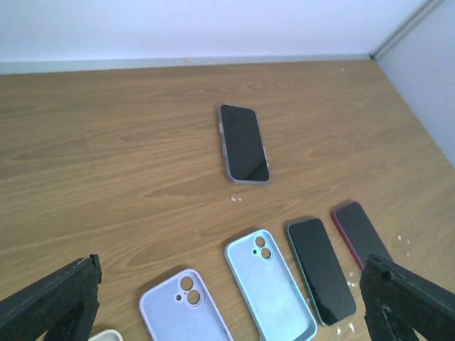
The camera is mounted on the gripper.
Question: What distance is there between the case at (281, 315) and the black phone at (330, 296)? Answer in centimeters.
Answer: 8.6 cm

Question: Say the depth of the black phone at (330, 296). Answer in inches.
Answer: 15.5 in

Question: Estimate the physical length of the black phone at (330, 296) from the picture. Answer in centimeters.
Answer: 14.4 cm

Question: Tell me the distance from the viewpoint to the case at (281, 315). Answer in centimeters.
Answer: 35.9 cm

